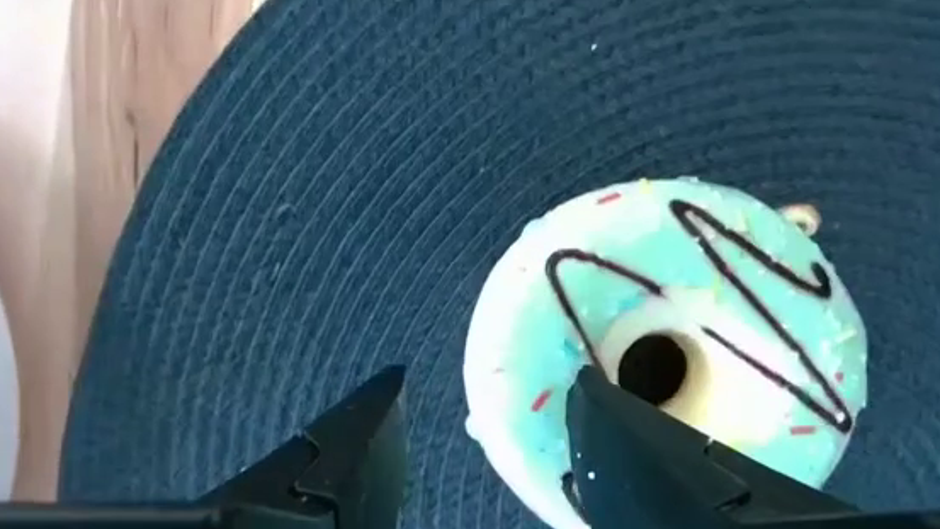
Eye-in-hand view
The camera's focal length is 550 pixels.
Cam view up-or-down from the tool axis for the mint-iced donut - up
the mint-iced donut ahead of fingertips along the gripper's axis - 0.8 cm
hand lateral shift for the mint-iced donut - right by 3.4 cm
